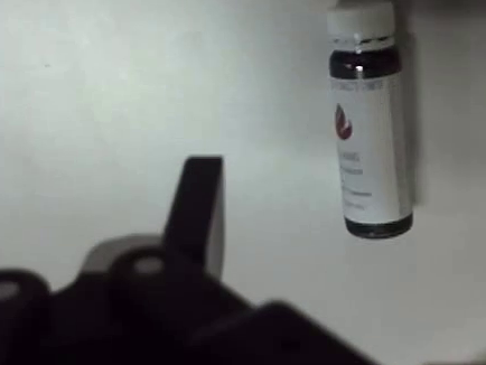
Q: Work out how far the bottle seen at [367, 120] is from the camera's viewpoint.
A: Its depth is about 265 millimeters.
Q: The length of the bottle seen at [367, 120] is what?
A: Estimated 78 millimeters.
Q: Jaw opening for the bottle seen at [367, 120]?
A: 23 millimeters
